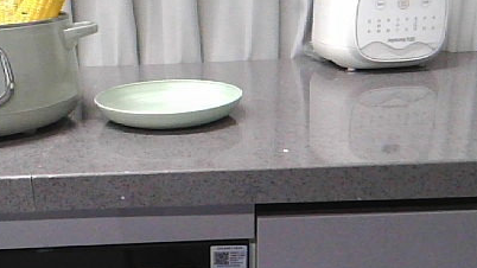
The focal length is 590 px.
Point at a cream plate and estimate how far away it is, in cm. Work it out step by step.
Pixel: (165, 103)
Opposite edges: (96, 104), (236, 104)
Apparent span = 236 - 96 = 140 px
Physical span ~ 18.4 cm
Distance = focal length * physical span / apparent span = 590 * 18.4 / 140 = 77.5 cm
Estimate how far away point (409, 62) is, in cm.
99.6
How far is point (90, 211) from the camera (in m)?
0.610
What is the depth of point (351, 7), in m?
0.958
